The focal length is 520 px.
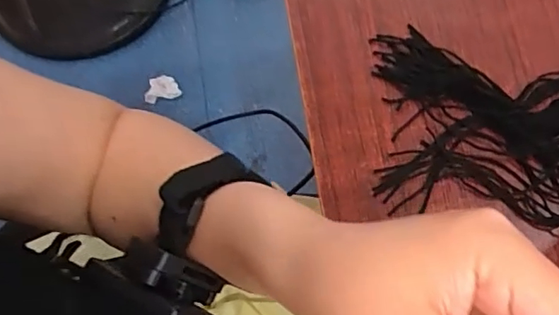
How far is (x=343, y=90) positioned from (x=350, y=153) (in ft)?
0.122

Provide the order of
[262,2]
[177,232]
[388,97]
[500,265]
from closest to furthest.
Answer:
[500,265], [177,232], [388,97], [262,2]

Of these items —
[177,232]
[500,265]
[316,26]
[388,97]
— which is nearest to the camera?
[500,265]

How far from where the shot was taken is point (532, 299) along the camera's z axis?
0.421ft

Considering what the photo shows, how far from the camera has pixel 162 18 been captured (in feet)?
4.148

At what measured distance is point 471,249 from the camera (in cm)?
13.9

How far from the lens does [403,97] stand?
0.272 m

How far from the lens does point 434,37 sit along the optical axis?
28.3 centimetres

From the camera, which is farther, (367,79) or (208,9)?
(208,9)

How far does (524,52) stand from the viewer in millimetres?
278

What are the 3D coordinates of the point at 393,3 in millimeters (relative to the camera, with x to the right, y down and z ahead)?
(67, -88, 299)

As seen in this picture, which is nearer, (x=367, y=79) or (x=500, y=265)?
(x=500, y=265)

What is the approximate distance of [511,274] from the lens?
0.131m

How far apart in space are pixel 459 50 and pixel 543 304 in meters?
0.181

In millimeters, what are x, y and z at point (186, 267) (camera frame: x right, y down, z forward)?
(-38, 49, 237)

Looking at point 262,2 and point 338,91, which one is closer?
point 338,91

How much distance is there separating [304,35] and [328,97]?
0.138 ft

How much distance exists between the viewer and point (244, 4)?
4.195 ft

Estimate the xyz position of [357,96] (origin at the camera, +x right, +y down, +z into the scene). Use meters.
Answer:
(0.044, -0.033, 0.280)

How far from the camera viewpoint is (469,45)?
0.279 metres

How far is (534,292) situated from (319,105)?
172mm

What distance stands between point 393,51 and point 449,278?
169 millimetres

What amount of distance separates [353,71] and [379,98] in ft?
0.074
